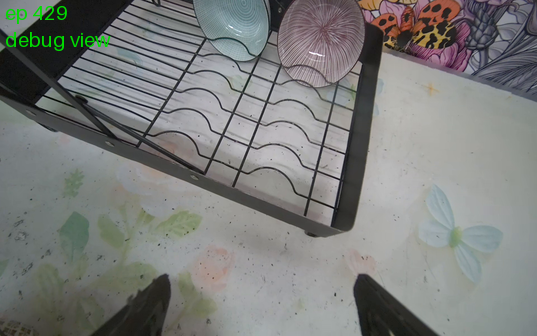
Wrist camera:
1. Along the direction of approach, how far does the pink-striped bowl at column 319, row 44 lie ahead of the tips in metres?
0.28 meters
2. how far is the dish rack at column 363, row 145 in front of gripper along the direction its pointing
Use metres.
0.13 meters
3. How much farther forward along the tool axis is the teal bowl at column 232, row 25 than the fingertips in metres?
0.30 meters
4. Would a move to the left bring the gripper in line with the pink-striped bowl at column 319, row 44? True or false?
false
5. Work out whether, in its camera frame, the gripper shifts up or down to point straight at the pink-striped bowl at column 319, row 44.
up
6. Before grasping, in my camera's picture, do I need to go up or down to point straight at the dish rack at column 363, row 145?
up
